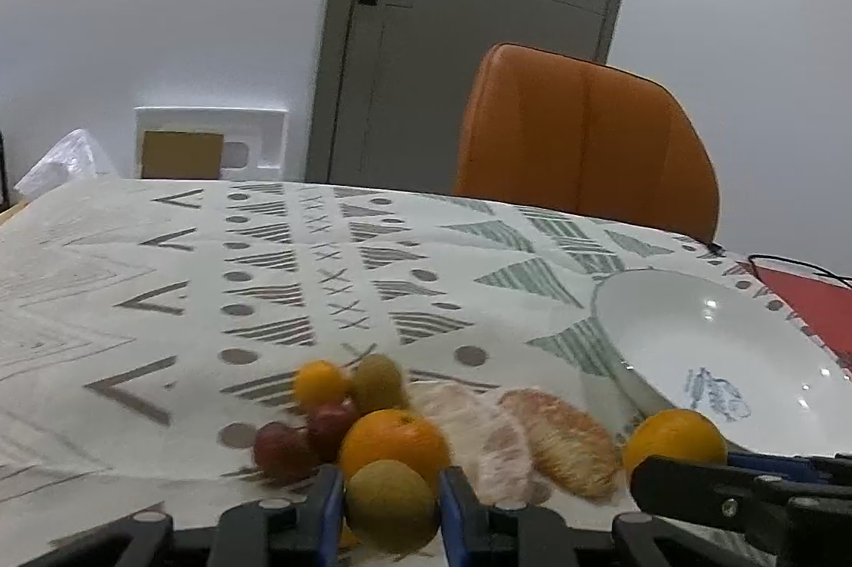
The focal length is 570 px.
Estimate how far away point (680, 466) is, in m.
0.150
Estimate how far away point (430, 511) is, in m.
0.134
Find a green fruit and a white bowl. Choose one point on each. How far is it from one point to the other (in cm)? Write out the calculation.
Green fruit: pixel (389, 502), depth ≈ 13.3 cm
White bowl: pixel (688, 342), depth ≈ 36.2 cm
Offset across the image ≈ 20.9 cm
Depth offset = 36.2 - 13.3 = 22.9 cm
Total distance = √(offset across the image² + depth offset²) = √(20.9² + 22.9²) = 31.0 cm
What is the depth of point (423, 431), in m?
0.216
